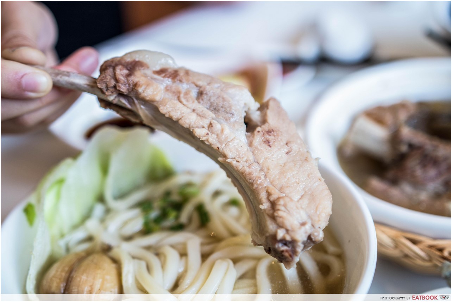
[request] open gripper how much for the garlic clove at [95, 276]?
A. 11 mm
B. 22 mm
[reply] B.
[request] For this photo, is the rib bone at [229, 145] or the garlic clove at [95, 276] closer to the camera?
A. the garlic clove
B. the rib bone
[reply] B.
